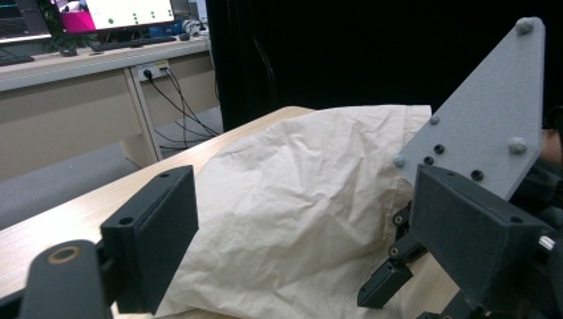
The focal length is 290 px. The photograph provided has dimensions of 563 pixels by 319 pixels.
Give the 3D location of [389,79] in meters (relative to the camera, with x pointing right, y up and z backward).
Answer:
(0.408, 0.304, -1.081)

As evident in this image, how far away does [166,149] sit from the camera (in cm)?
211.2

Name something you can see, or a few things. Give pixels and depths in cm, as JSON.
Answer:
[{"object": "crumpled cloth", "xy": [299, 205], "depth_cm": 21.5}]

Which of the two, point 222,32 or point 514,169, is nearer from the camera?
point 514,169

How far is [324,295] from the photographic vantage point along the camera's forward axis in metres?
0.220

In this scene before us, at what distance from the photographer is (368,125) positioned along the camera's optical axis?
0.241 m

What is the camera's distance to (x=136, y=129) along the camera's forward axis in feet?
5.176

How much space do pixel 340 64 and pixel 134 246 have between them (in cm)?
123.9

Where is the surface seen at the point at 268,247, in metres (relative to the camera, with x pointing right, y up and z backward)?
(-0.009, -0.065, -0.212)

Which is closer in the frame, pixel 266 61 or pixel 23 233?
pixel 23 233

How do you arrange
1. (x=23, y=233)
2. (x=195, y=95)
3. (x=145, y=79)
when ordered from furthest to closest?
(x=195, y=95) > (x=145, y=79) > (x=23, y=233)

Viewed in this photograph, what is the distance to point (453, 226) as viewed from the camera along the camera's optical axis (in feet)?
0.258

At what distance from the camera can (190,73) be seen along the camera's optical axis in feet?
5.530

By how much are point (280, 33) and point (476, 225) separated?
1.395 metres

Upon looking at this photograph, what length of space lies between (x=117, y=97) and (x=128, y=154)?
0.680 meters

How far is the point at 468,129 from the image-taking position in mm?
135

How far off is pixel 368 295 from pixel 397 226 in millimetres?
53

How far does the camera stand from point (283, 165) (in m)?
0.238
